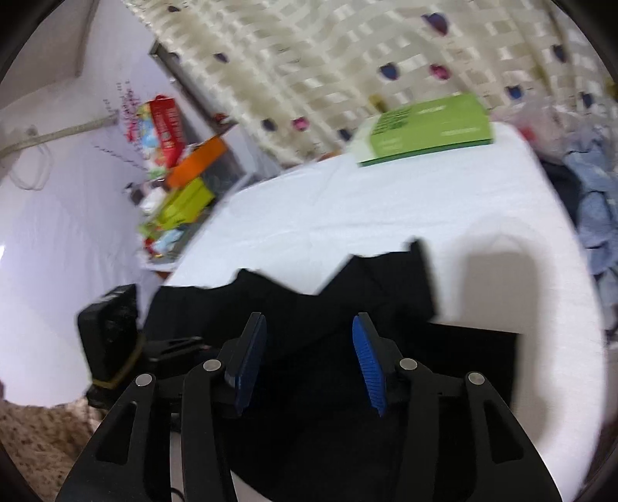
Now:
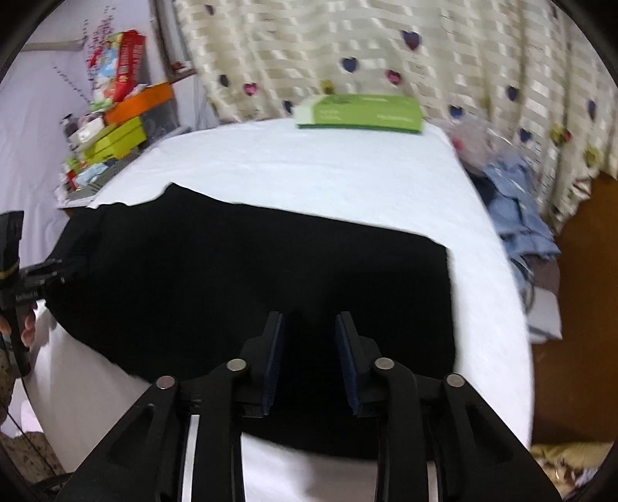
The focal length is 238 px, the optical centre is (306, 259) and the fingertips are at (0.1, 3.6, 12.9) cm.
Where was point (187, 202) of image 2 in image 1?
[261, 291]
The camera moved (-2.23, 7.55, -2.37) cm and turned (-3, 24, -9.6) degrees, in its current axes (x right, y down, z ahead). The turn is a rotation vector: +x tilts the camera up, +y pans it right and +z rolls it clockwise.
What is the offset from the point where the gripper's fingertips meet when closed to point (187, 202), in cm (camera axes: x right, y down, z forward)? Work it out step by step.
Match in image 1: (261, 291)
Lens distortion: too large to triangulate
Depth by eye: about 25.6 cm
Right of the camera: about -14.4 cm
Down from the camera: about -6.9 cm
Offset = (right, down, depth) - fingertips = (-14.4, -6.9, 25.6) - (0.1, 3.6, 12.9) = (-14.5, -10.5, 12.7) cm
Between the fingers? no
